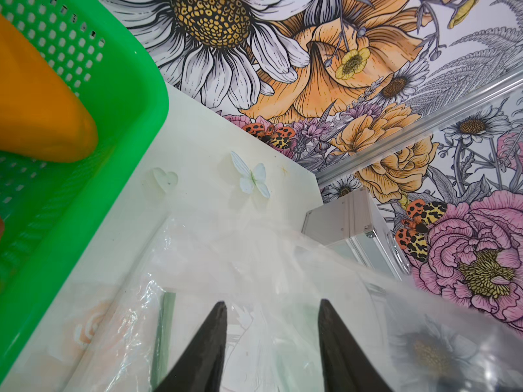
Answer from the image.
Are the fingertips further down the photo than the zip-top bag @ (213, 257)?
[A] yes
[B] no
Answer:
A
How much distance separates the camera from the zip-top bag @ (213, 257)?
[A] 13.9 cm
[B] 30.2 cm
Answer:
B
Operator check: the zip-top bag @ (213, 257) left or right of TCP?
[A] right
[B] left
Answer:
B
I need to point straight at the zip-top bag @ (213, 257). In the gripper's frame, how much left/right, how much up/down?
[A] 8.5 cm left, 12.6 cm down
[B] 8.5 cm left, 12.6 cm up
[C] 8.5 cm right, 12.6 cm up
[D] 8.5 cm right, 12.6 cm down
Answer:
A
